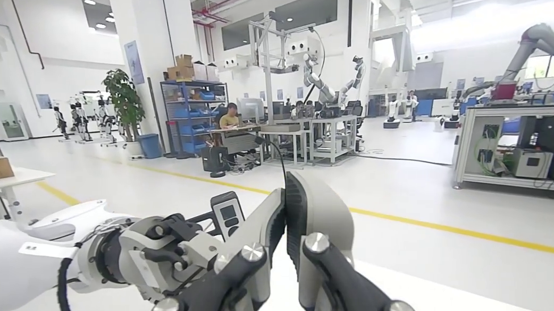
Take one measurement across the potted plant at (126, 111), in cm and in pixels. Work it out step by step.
Real size ≈ 55.6 cm
Edges: (117, 115), (142, 106)
Apparent size = √((142 - 117)² + (115 - 106)²) = 27 px
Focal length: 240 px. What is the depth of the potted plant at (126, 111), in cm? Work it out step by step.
Depth = focal length · real size / apparent size = 240 · 55.6 / 27 = 494.2 cm
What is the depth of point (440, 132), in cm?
571.7
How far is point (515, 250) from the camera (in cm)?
168.6
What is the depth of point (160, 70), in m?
4.522
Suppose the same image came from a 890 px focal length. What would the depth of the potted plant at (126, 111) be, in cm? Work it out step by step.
Depth = focal length · real size / apparent size = 890 · 55.6 / 27 = 1832.7 cm
